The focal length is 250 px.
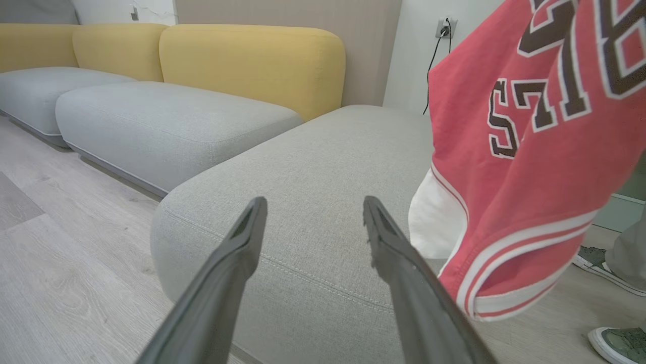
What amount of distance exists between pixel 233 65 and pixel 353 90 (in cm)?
64.4

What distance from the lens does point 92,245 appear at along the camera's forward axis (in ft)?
2.536

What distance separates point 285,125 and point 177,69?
3.277ft

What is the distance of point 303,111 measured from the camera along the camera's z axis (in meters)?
1.184

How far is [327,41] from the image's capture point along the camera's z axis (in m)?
1.107

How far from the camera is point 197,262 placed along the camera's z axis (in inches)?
16.16

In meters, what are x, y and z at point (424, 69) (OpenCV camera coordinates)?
(0.532, -0.540, 1.267)

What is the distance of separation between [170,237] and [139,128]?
64.1 cm

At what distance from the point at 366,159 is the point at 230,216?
34.7 cm

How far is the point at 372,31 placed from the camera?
1155 mm

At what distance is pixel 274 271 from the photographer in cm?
35.9

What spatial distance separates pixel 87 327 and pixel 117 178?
79.3 centimetres

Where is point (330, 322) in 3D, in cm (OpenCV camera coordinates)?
(1.2, 20.0, 32.8)

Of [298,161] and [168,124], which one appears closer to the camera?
[298,161]

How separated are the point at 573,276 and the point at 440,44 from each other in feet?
3.586

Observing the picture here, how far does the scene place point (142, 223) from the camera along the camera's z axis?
34.87 inches

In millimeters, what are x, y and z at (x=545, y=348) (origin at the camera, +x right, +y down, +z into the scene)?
(556, 433, 568)

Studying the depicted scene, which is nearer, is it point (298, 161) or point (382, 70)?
point (298, 161)

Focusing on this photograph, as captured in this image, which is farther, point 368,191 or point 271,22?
point 271,22

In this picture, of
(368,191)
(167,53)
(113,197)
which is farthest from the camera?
(167,53)

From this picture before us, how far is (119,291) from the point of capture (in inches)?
25.32

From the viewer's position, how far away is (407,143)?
0.755 m

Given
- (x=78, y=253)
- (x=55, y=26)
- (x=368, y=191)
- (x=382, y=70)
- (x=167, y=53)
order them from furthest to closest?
(x=55, y=26) > (x=167, y=53) > (x=382, y=70) > (x=78, y=253) > (x=368, y=191)
